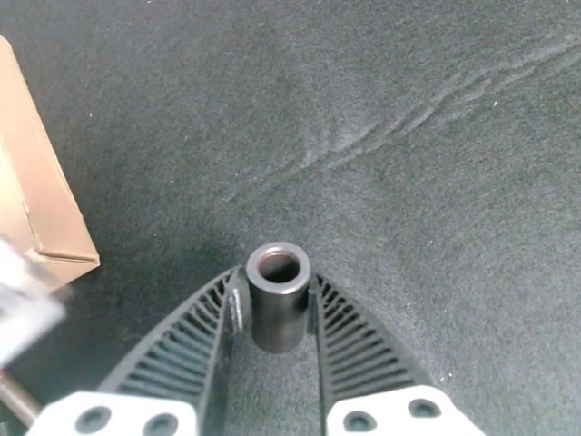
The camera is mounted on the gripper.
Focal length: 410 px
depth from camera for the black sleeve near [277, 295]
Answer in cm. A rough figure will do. I'd say 12 centimeters.
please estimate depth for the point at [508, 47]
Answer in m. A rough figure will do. 0.20 meters.
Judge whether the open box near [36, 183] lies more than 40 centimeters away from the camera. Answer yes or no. No
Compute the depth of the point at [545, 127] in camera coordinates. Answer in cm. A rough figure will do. 19 centimeters, roughly.
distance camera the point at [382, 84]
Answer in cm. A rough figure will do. About 20 centimeters.
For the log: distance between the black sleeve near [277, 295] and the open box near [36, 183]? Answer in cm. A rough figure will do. 14 centimeters
